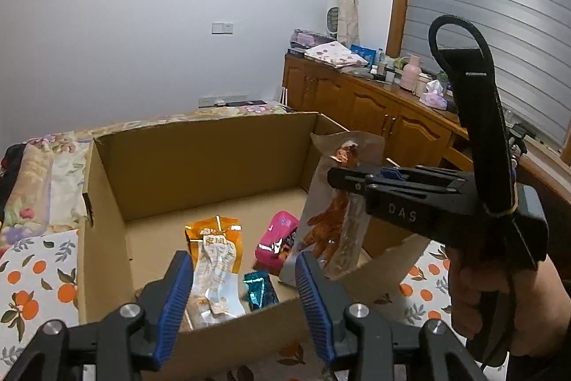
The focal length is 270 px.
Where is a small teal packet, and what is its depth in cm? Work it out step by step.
Location: (259, 290)
Edge pixels: (245, 294), (272, 285)
Span in pixels = √((272 − 245)² + (294 − 285)²) = 28 px
Real span ≈ 2.8 cm
Depth = focal length × real span / span in pixels = 270 × 2.8 / 28 = 27.0 cm
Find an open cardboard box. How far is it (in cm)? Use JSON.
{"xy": [203, 155], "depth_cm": 33.8}
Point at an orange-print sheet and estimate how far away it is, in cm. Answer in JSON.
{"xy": [26, 292], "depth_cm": 22.2}
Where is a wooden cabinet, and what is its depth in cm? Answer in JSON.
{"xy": [372, 111], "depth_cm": 150.1}
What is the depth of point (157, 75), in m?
1.824
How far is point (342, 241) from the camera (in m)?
0.230
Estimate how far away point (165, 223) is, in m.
0.344
